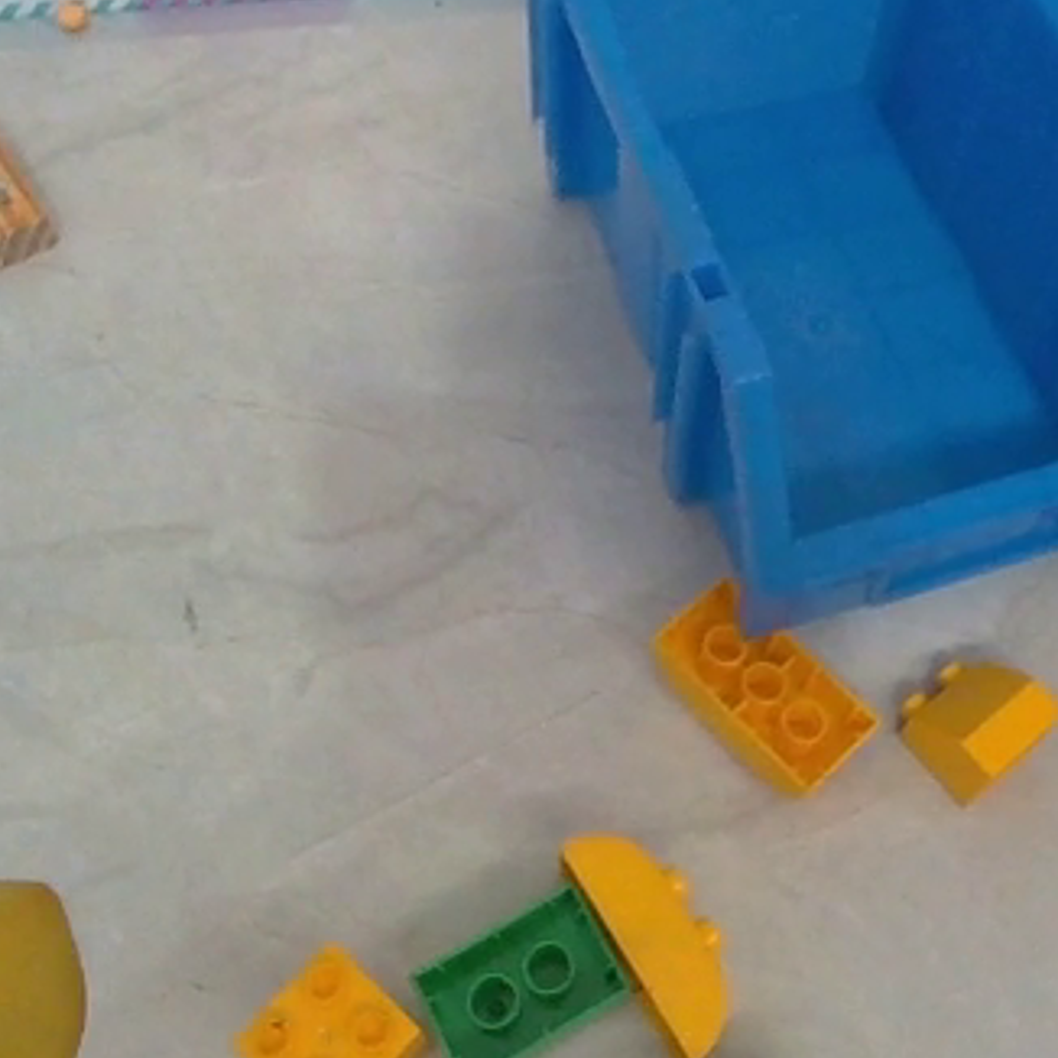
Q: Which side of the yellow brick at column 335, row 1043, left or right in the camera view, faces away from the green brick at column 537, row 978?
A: left
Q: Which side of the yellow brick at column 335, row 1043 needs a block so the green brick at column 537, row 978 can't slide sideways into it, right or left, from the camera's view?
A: right
